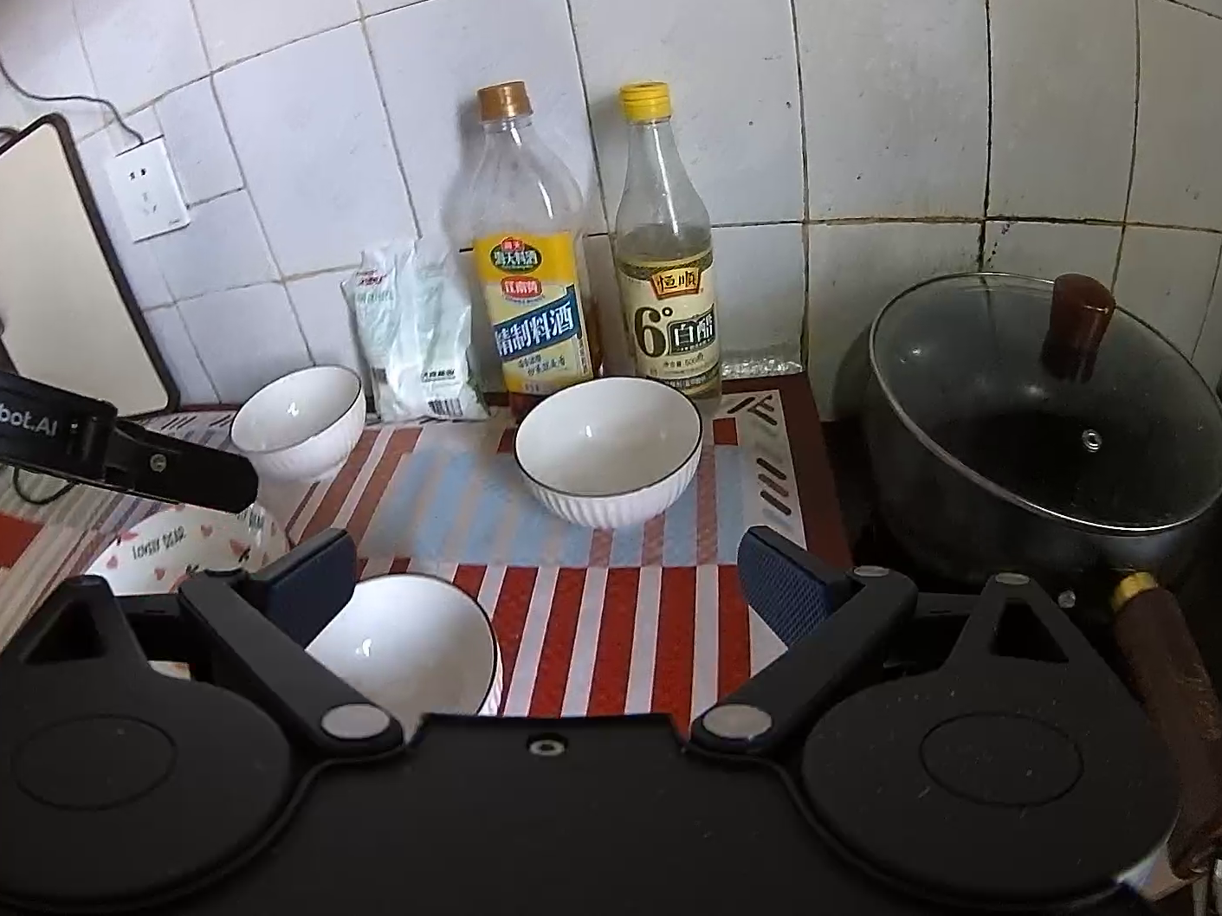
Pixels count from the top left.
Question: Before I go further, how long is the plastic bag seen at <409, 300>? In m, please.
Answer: 0.144 metres

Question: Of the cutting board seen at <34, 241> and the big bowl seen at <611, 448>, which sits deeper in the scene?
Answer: the cutting board

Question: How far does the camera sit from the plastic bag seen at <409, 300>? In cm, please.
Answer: 51.4 centimetres

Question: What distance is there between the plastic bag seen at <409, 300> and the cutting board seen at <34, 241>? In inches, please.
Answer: 18.5 inches

